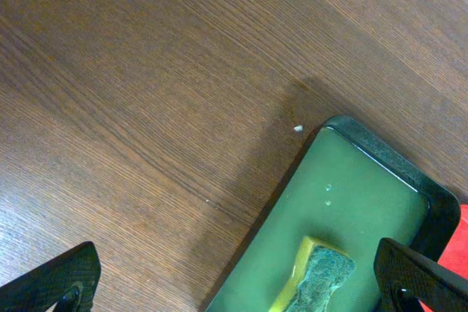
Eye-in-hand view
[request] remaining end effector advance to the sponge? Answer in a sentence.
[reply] The forward distance from the fingertips along the gripper's axis to the sponge is 5.5 inches.
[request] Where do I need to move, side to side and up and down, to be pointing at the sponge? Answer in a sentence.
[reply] To point right at the sponge, I need to shift 3.5 inches right and 6.3 inches down.
